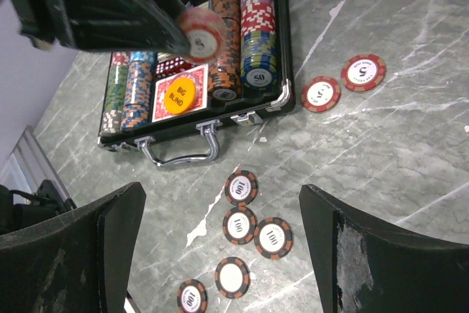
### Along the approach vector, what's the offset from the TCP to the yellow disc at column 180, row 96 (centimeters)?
Estimated 19.9 centimeters.

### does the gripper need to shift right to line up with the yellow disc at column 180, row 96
No.

